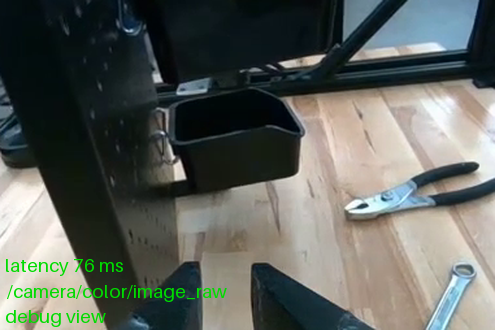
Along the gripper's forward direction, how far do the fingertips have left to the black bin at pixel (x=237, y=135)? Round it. 23 cm
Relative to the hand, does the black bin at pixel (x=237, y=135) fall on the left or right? right
